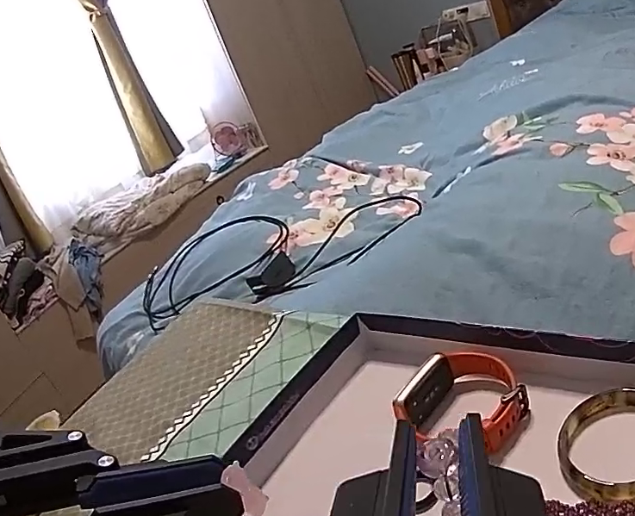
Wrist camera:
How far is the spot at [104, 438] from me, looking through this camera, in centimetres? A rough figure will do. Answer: Roughly 41 centimetres from the viewpoint.
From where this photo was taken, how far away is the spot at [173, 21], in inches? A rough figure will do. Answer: The camera is 98 inches from the spot at [173, 21].
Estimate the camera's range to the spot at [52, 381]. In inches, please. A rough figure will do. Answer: Its depth is about 76 inches.
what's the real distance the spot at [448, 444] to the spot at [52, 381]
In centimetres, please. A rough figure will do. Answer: I get 215 centimetres.
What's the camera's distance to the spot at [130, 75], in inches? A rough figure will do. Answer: Looks like 95 inches.
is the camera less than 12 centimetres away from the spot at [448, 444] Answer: No
